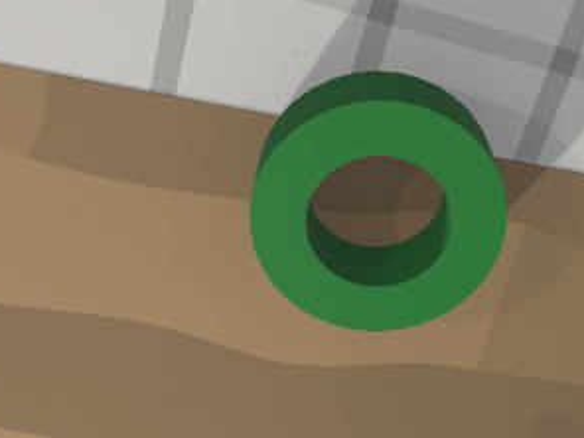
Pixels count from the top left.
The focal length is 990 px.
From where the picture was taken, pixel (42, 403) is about 0.26 meters away.
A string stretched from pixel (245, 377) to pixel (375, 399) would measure 0.03 meters.
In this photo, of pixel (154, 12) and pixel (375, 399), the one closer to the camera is pixel (154, 12).
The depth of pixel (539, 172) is 0.23 meters.
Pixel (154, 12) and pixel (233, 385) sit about 0.10 meters from each other.
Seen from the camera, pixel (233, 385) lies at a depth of 0.26 meters.
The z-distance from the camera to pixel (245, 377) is 0.26 meters.
